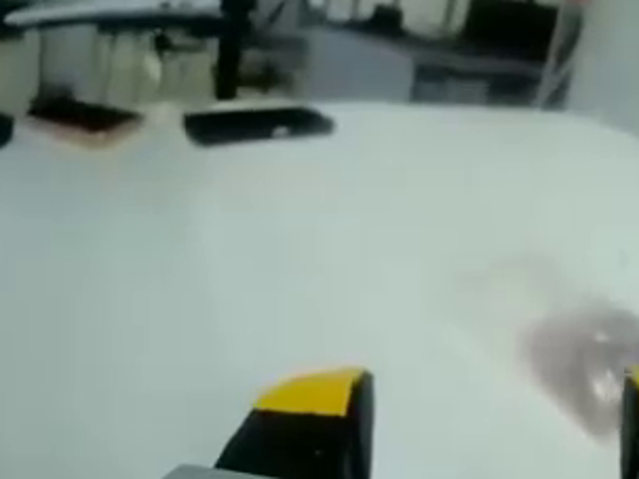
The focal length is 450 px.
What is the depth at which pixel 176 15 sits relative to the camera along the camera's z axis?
0.46 m

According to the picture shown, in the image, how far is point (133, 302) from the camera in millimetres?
231

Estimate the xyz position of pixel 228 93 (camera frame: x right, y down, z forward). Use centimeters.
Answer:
(-15.4, -21.8, 67.9)

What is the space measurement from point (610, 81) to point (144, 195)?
270.1cm

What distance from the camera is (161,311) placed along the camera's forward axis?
0.752 feet

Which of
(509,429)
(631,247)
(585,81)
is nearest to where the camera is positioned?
(509,429)

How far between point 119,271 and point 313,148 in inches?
10.79

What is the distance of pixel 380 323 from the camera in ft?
0.78

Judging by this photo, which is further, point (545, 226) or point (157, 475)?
point (545, 226)

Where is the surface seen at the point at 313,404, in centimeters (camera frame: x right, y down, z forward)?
(-0.4, 3.8, 9.9)

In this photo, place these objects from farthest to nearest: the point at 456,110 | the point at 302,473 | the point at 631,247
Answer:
the point at 456,110 → the point at 631,247 → the point at 302,473

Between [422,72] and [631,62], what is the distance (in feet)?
4.31

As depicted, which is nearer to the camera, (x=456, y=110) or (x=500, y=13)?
(x=456, y=110)

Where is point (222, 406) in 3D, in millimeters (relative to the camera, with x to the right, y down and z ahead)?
(-46, 70, 181)

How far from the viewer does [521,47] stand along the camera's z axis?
2.46m

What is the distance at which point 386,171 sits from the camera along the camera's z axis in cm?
43.4

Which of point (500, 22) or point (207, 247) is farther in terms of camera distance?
point (500, 22)

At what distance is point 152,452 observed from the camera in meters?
0.16

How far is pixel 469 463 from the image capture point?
0.16 meters

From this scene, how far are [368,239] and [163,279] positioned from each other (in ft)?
0.48

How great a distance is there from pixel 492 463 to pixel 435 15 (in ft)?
13.65

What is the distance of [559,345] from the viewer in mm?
220

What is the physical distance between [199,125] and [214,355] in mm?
330
